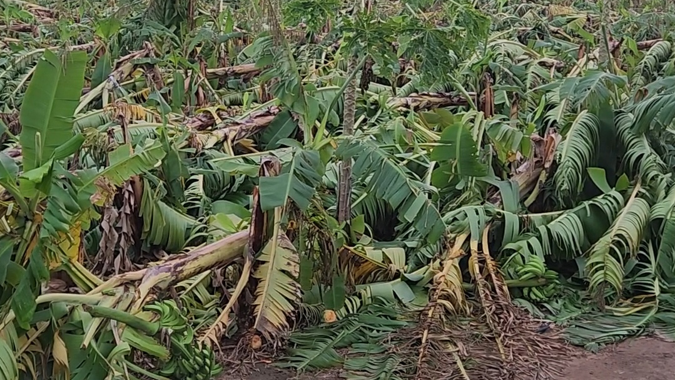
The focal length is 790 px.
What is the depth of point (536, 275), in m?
4.90
